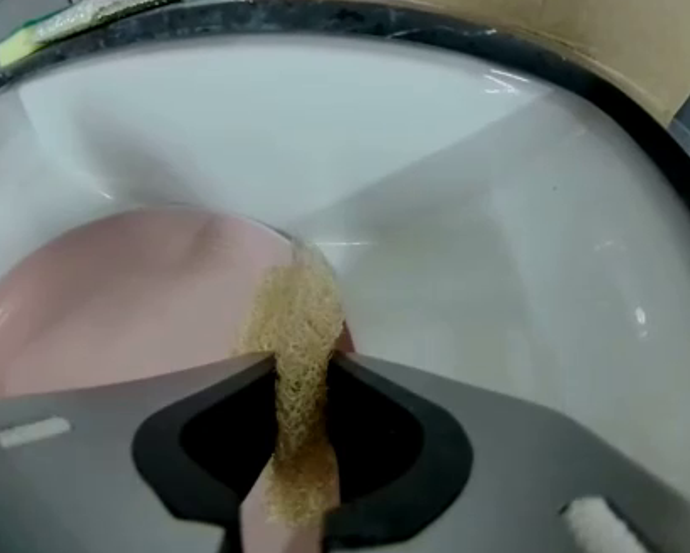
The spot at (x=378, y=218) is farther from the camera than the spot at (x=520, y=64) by 8.2 centimetres.
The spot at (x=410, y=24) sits 6.9 centimetres from the camera.
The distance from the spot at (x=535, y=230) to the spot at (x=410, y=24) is 10.7 centimetres.
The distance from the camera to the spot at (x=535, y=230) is 10.9 centimetres.
